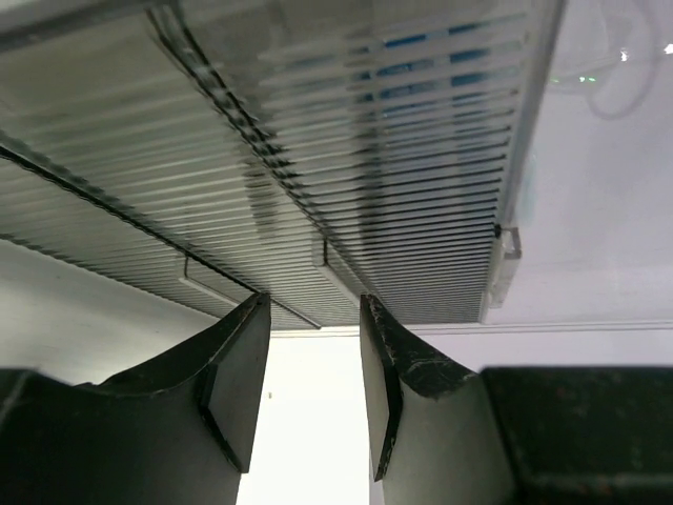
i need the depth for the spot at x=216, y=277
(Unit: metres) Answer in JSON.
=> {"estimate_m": 0.172}
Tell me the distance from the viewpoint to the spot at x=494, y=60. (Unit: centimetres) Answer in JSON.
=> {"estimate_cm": 6.9}
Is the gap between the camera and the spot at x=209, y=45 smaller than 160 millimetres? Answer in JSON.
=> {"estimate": true}
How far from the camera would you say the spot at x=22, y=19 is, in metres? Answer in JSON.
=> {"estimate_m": 0.065}
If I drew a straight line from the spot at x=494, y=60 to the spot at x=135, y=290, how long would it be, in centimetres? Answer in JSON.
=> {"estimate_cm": 18.5}
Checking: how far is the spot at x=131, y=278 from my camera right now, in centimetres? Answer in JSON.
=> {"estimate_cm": 18.5}
